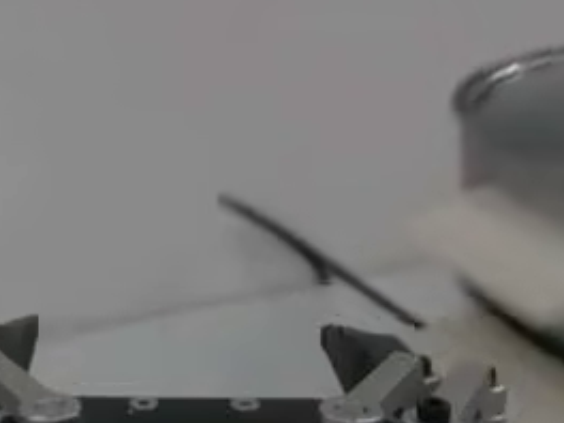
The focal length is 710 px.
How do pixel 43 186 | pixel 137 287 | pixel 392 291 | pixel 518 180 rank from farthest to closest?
1. pixel 392 291
2. pixel 137 287
3. pixel 43 186
4. pixel 518 180

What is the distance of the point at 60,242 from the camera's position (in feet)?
1.767

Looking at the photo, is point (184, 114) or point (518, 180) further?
point (184, 114)

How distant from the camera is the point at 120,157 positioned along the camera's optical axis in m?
0.534

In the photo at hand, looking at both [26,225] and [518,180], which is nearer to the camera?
[518,180]

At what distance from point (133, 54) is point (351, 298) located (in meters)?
0.272

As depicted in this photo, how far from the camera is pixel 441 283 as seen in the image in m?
0.645

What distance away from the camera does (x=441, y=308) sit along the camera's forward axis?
609 millimetres

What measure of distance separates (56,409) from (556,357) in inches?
8.10

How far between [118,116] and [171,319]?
178 mm

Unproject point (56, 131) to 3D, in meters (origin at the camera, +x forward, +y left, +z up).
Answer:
(0.510, 0.170, 0.060)

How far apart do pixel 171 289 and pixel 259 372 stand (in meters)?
0.109

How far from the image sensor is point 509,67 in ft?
1.322

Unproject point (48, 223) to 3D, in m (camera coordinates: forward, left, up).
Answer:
(0.530, 0.183, -0.010)

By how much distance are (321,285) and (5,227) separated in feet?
0.900

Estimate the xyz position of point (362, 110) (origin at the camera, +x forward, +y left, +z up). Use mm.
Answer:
(595, -63, 84)

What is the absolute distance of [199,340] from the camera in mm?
561

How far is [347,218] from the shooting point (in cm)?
62.0

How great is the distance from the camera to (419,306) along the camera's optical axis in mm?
609

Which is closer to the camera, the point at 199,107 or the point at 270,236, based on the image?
the point at 199,107

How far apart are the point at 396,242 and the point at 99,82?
29.7 cm

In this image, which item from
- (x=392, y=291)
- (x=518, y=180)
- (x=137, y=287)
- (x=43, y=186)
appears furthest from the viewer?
(x=392, y=291)

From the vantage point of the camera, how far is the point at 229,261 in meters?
0.595
